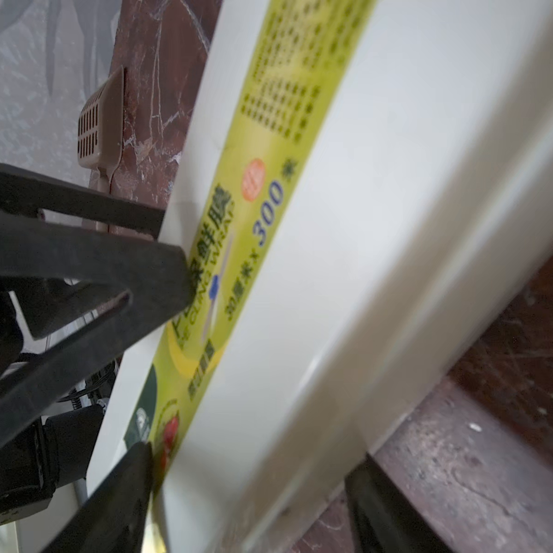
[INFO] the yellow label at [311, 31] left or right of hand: Right.
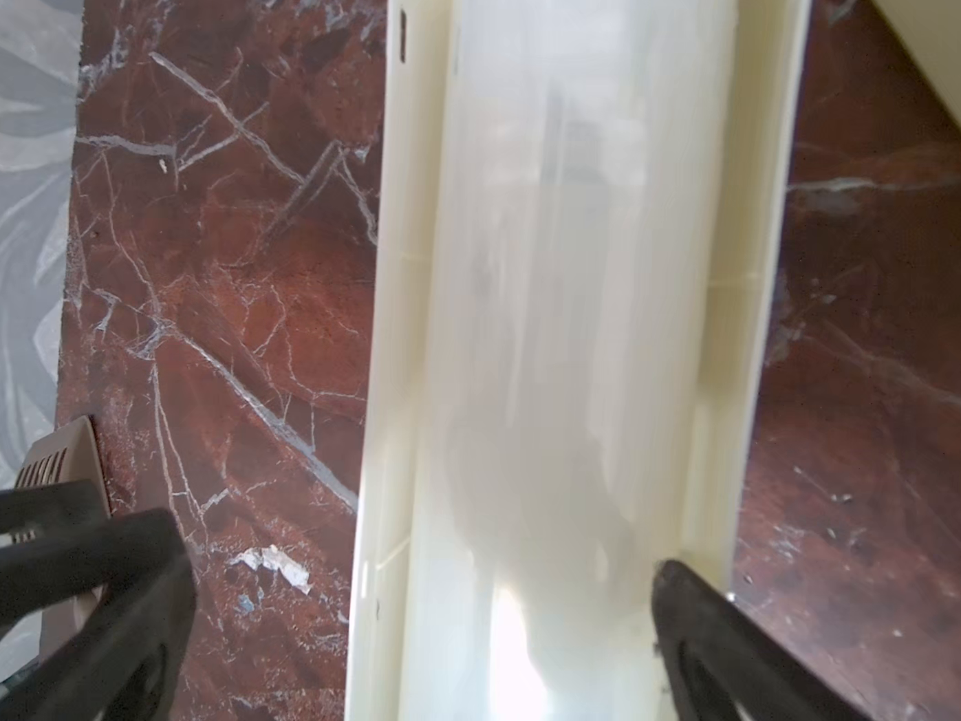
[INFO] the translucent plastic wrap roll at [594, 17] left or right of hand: Right.
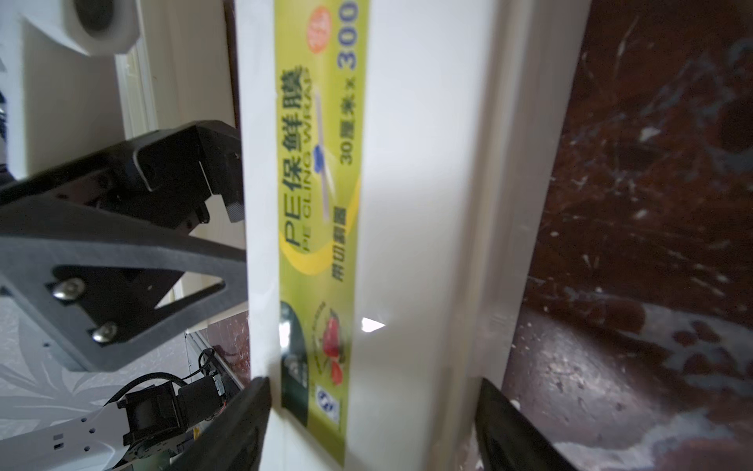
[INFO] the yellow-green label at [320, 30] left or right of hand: Left.
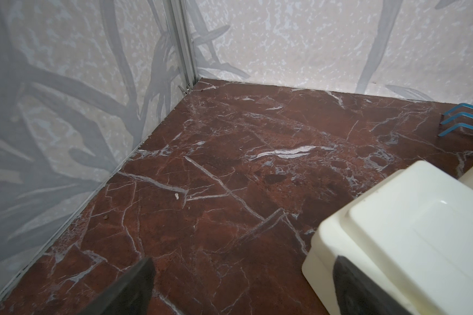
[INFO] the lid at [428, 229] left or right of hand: Right.
